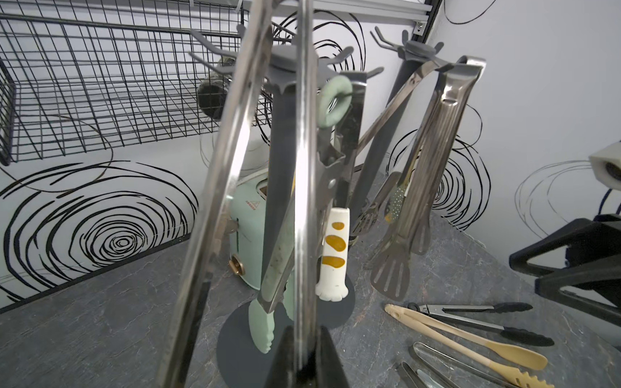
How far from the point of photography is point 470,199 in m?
0.698

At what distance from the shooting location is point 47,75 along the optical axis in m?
0.277

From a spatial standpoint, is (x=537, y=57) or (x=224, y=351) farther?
(x=537, y=57)

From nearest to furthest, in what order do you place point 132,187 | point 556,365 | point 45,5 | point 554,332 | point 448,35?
point 45,5 < point 132,187 < point 556,365 < point 554,332 < point 448,35

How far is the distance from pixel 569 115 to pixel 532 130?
60 mm

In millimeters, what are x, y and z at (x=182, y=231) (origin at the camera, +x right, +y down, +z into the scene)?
(-290, 79, 540)

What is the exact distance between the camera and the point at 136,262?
0.453 metres

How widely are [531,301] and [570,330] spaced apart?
2.85 inches

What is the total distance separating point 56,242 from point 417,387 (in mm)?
624

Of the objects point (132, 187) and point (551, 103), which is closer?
point (132, 187)

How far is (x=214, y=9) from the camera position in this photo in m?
0.332

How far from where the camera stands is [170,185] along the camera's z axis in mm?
469

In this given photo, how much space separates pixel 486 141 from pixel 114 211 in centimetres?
83.9

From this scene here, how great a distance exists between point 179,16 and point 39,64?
0.536 ft

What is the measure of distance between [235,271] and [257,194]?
0.458 ft

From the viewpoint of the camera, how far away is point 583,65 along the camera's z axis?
1.564ft

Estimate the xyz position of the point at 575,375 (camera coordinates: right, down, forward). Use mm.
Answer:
(481, 309, 447)

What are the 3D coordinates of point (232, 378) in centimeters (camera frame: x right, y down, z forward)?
(-11.6, 25.7, 35.3)

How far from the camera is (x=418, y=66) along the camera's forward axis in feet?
0.685

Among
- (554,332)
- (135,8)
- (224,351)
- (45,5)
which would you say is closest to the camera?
(45,5)

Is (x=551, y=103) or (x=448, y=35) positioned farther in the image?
(x=448, y=35)

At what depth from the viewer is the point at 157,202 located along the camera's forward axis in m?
0.470

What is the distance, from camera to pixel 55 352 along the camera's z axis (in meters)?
0.336
